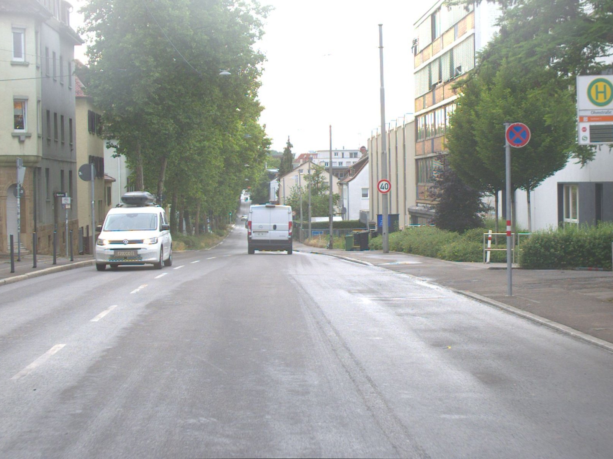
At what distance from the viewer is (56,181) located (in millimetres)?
64923

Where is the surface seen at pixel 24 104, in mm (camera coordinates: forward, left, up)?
(59121, 12751, 5600)

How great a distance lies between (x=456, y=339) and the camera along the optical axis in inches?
627

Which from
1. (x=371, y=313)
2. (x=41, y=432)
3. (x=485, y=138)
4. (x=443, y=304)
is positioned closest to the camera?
(x=41, y=432)

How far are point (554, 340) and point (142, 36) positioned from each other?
4420cm

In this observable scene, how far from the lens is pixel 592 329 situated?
16861mm

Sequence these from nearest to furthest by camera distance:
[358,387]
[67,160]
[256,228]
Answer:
[358,387] < [256,228] < [67,160]

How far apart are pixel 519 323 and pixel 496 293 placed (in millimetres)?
5944

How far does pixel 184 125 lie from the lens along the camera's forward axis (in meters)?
62.3

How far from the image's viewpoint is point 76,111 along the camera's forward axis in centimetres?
7299

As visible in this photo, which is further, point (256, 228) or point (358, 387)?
point (256, 228)

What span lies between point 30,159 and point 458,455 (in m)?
53.2

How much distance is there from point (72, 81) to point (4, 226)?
1423 cm

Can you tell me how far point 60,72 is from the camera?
6750 cm

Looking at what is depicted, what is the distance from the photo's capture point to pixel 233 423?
9459 mm

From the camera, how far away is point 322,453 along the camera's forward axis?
8.33 meters

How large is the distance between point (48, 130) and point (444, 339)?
154 ft

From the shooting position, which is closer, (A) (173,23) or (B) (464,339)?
(B) (464,339)

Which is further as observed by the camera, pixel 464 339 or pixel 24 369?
pixel 464 339

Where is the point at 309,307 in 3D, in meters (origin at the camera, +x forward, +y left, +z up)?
(20.39, -0.04, -1.21)

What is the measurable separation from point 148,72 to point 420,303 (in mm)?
39213

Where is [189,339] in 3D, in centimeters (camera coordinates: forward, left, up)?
(1543, 138, -128)

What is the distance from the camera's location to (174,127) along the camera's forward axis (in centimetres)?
6041
